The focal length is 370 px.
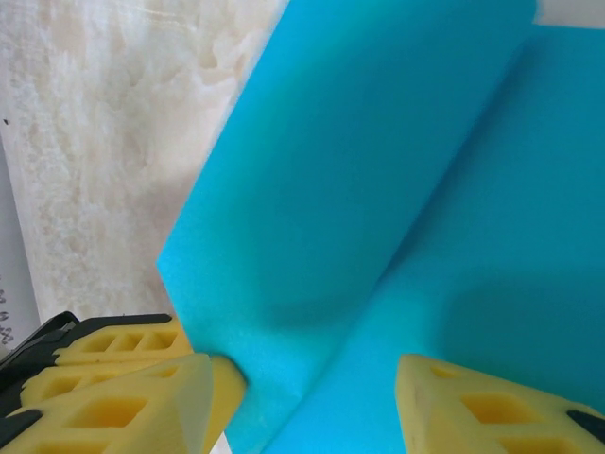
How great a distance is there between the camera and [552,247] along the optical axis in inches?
3.09

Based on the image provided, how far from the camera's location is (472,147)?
87 millimetres

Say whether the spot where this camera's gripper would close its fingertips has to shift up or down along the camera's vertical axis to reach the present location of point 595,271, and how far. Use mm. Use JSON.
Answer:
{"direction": "up", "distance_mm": 27}

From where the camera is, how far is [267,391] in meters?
0.11

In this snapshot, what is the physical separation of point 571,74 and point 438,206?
38 millimetres

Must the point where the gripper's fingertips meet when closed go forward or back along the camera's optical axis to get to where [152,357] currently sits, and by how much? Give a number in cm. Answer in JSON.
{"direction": "forward", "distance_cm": 3.0}

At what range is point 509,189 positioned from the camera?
0.08 metres

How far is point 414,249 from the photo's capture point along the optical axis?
10.1 cm

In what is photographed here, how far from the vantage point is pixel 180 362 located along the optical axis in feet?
0.27

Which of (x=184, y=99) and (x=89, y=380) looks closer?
(x=89, y=380)

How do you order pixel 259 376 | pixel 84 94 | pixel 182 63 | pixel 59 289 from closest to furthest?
pixel 259 376, pixel 182 63, pixel 84 94, pixel 59 289

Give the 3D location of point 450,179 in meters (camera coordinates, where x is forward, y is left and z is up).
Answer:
(0.091, -0.036, 0.013)

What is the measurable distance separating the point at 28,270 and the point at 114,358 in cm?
56.1

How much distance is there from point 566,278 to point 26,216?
23.36 inches

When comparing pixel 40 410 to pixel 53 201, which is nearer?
pixel 40 410

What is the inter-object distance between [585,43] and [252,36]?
0.10 meters

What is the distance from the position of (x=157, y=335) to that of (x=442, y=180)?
0.357 feet

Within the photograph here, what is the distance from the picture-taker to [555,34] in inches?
2.85

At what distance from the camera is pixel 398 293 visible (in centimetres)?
10.7

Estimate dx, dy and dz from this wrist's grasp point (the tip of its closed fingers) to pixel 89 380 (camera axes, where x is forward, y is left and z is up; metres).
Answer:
(0.023, 0.068, -0.012)

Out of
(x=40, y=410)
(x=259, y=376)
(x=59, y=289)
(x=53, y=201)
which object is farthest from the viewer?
(x=59, y=289)

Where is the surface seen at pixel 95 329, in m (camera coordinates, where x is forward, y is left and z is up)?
(0.144, 0.081, -0.038)

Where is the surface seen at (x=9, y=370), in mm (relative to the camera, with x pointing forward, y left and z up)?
(132, 105, -50)

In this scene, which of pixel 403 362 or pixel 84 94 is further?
pixel 84 94

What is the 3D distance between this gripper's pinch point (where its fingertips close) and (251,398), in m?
0.03

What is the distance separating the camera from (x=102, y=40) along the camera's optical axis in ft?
0.74
